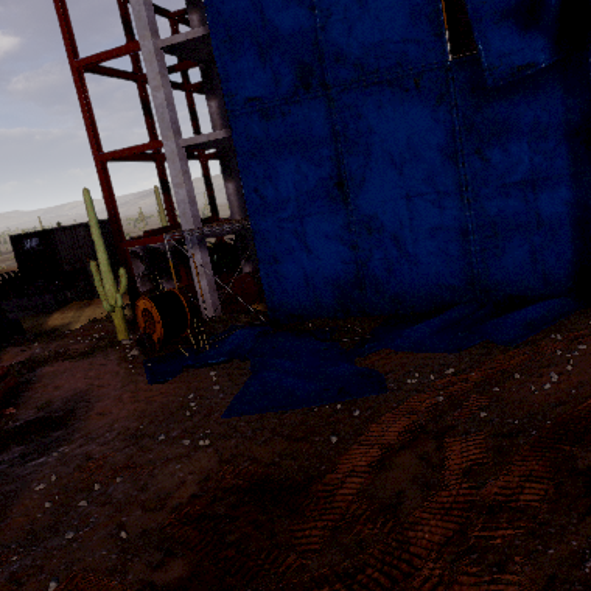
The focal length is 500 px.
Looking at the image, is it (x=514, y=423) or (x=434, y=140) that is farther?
(x=434, y=140)

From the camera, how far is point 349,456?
922 centimetres

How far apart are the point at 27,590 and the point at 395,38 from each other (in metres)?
15.8

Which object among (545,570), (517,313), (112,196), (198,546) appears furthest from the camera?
(112,196)

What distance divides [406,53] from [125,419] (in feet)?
43.7

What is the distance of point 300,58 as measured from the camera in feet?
54.0

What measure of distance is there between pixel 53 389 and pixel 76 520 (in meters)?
8.78

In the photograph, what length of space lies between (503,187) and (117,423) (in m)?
12.8

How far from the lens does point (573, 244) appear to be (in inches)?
570

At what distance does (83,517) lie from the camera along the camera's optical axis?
31.2ft

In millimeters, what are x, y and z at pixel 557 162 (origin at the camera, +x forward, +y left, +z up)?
(14045, -8002, 4064)

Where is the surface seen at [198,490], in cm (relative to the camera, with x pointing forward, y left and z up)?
(944, 166, -346)

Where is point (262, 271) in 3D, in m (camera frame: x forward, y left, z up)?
(19.26, 1.17, 0.96)

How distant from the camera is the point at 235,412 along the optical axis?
1220cm

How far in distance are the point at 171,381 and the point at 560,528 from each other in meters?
11.6

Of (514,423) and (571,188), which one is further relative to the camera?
(571,188)

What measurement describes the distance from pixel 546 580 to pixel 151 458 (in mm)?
7905

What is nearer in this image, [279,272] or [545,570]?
[545,570]

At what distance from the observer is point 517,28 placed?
43.4 ft

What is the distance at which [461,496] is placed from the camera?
736 centimetres

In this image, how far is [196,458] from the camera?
34.6 feet

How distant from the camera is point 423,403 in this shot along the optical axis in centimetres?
1047

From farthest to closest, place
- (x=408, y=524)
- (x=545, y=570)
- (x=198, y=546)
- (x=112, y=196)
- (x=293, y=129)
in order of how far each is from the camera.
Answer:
(x=112, y=196)
(x=293, y=129)
(x=198, y=546)
(x=408, y=524)
(x=545, y=570)
